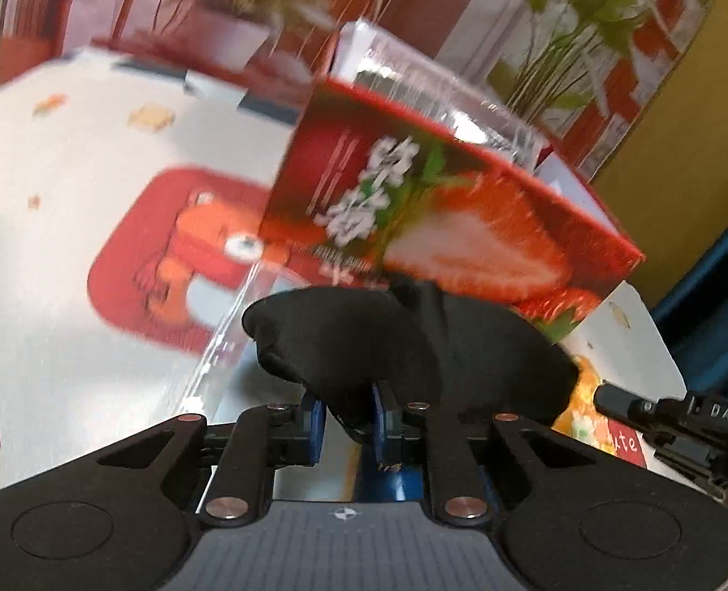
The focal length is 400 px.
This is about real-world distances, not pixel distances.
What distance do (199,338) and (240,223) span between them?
0.105 meters

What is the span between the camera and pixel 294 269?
26.4 centimetres

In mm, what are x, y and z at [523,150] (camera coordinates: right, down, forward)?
(178, -159, 401)

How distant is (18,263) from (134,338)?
90mm

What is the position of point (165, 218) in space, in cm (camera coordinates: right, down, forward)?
(-13.2, -5.2, 24.3)

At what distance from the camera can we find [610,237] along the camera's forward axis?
26.3cm

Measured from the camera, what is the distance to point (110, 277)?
0.636ft

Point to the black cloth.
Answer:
(408, 354)

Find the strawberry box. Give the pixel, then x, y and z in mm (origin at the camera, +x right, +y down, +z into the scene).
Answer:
[441,219], at (51, -50, 256)

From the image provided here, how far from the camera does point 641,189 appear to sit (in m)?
0.608

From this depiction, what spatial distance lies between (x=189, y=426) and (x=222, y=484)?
26 mm

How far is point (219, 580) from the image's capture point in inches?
1.63

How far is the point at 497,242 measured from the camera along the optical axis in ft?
0.883

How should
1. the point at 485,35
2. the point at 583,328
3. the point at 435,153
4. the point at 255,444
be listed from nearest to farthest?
the point at 255,444 → the point at 435,153 → the point at 583,328 → the point at 485,35

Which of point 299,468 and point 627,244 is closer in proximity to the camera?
point 299,468

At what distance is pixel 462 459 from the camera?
0.244 ft

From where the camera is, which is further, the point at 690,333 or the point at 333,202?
the point at 690,333

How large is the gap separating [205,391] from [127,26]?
24.90 inches

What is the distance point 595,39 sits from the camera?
18.67 inches
